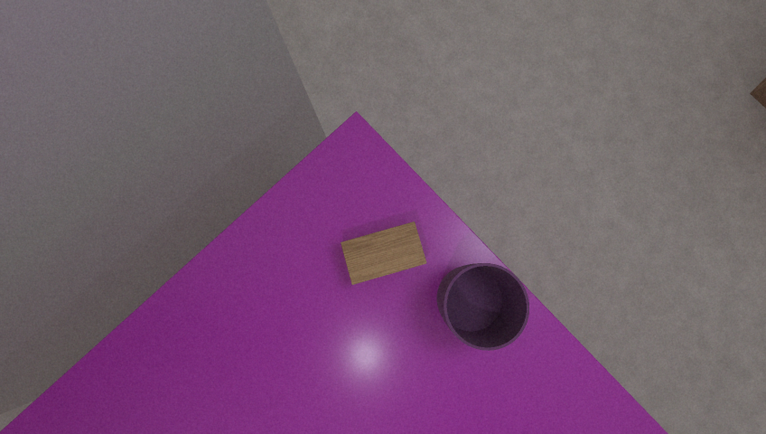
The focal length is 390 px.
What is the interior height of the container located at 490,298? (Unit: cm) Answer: 11.4
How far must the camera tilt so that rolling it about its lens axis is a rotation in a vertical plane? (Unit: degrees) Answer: 84
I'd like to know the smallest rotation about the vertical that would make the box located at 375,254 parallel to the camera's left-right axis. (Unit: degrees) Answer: 16
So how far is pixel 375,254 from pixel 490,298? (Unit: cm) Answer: 24.0
